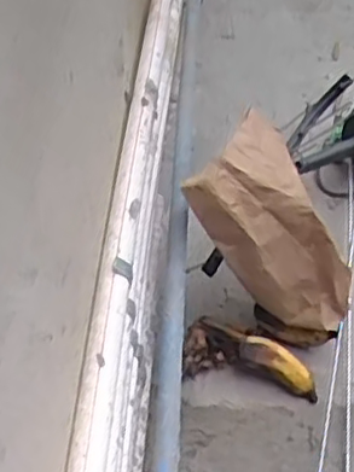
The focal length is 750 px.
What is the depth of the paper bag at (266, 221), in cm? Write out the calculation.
Edges: (235, 129), (336, 329)
True span: about 24.2 cm
Span in pixels = sqrt((336 - 235)^2 + (329 - 129)^2) = 224 px
Distance from the camera = focal length * true span / span in pixels = 750 * 24.2 / 224 = 81.0 cm
